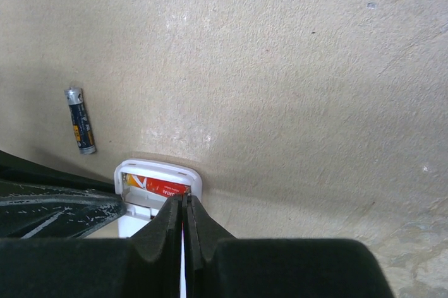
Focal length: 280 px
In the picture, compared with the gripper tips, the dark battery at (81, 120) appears higher.
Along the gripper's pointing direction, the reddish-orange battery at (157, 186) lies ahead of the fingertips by 14 mm.
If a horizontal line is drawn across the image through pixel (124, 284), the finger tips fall above it.
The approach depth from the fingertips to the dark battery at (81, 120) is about 47 mm.
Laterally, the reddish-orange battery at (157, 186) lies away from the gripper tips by 16 mm left.
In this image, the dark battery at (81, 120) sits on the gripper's left.
